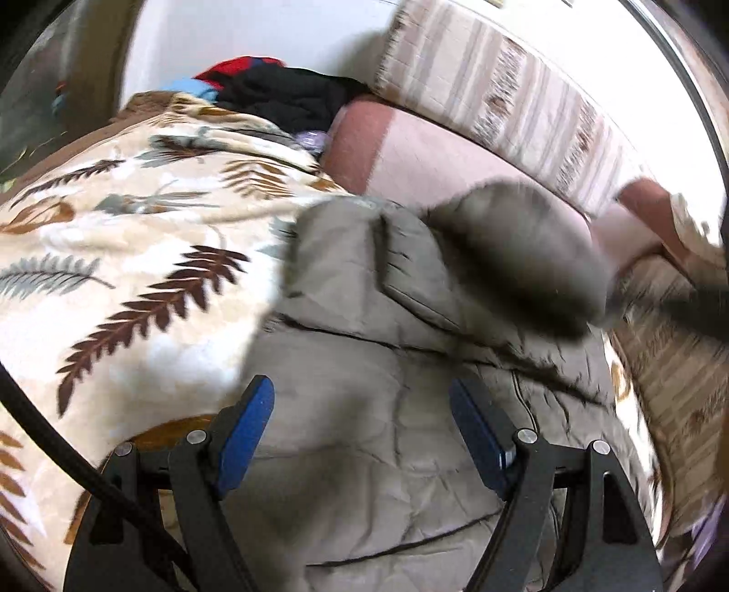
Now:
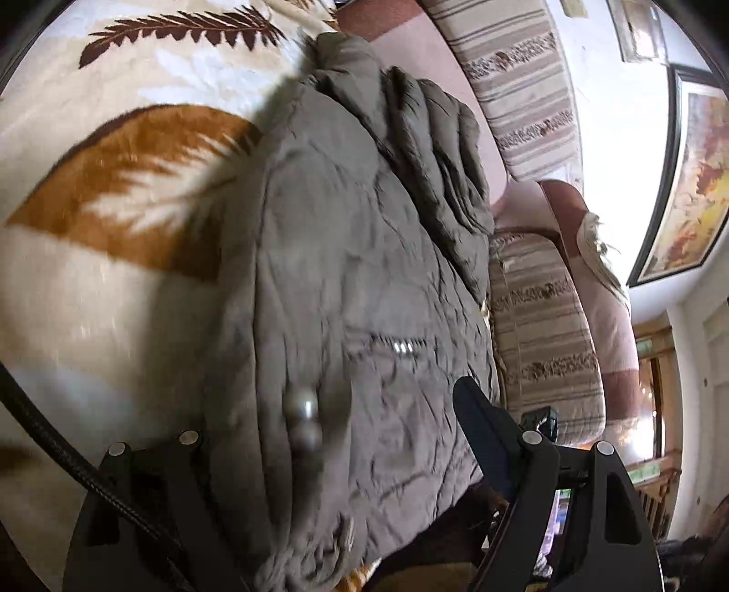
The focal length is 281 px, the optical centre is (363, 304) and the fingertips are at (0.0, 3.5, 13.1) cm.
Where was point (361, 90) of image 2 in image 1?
[326, 305]
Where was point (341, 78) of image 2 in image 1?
[299, 304]
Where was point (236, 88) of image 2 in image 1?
[197, 375]
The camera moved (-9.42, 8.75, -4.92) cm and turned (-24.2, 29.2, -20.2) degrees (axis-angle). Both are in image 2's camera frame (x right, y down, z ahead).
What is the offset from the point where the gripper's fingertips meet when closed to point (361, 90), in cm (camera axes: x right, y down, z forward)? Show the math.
Same point in image 1: (326, 305)
Lens distortion: large, but it mostly cancels out here
With the camera's turn undone = (326, 305) rotated by (24.2, -29.2, 20.2) degrees = (168, 111)
Parallax in x = 168 - 361 = -193 px
Pixels from centre = 168 - 363 = -195 px
Depth = (focal length * move right - pixels from centre * move ahead) / parallax = (281 * (-9.42) - (-195) * (-4.92)) / (-193) = (-2647.02 - 959.4) / (-193) = -3606.42 / (-193) = 18.7 cm
Right of the camera: about -0.1 cm
Down from the camera: about -18.1 cm
From the fingertips = (right, down, depth) - fingertips = (-0.1, -18.1, 18.7) - (0.0, 3.5, 13.1) = (-0.1, -21.6, 5.6) cm
Between the fingers? no
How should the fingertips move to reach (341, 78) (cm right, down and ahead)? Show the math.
Same point in image 1: (299, 304)
Lens distortion: large, but it mostly cancels out here
With the camera's turn undone = (299, 304) rotated by (24.2, -29.2, 20.2) degrees = (120, 86)
Parallax in x = 120 - 341 = -221 px
Pixels from centre = 120 - 363 = -243 px
Depth = (focal length * move right - pixels from centre * move ahead) / parallax = (281 * (-9.42) - (-243) * (-4.92)) / (-221) = (-2647.02 - 1195.56) / (-221) = -3842.58 / (-221) = 17.4 cm
Right of the camera: about -1.8 cm
Down from the camera: about -18.6 cm
From the fingertips = (right, down, depth) - fingertips = (-1.8, -18.6, 17.4) - (0.0, 3.5, 13.1) = (-1.8, -22.1, 4.3) cm
Between the fingers? no
